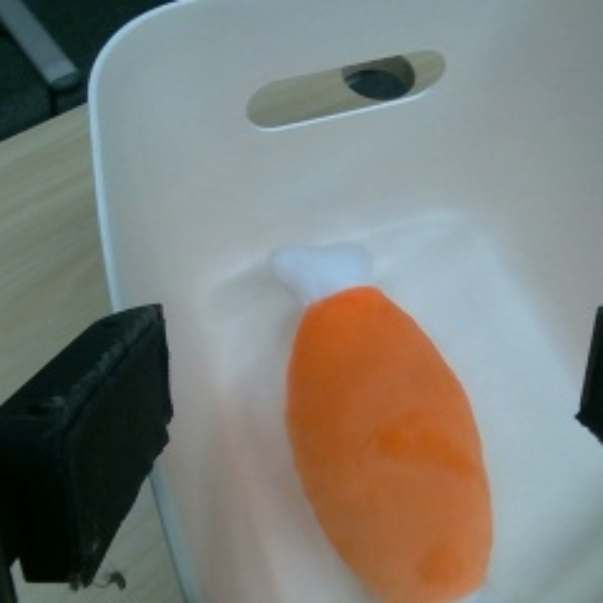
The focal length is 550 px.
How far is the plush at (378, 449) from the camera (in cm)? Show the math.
Physical size ≈ 7.3 cm
Edge pixels: (298, 469), (476, 425)
Size in pixels = √((476 - 298)² + (469 - 425)²) = 183 px
Distance = focal length · physical size / size in pixels = 550 · 7.3 / 183 = 21.9 cm
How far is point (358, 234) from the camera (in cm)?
29.4
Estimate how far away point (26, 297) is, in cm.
27.7
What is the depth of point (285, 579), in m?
0.23
